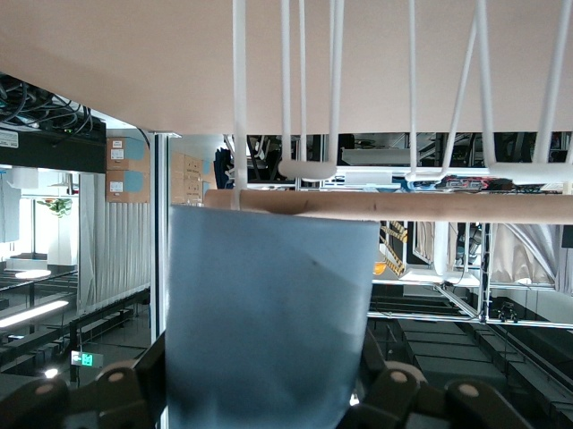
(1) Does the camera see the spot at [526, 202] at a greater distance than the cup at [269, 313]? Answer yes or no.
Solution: Yes.
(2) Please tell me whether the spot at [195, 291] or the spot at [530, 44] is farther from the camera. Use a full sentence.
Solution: Between the spot at [195, 291] and the spot at [530, 44], the object deeper in the scene is the spot at [530, 44].
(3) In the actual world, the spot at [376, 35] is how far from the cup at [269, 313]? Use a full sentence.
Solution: The spot at [376, 35] and the cup at [269, 313] sit about 12.9 in from each other.
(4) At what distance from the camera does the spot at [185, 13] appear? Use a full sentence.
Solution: The depth of the spot at [185, 13] is 12.4 in.
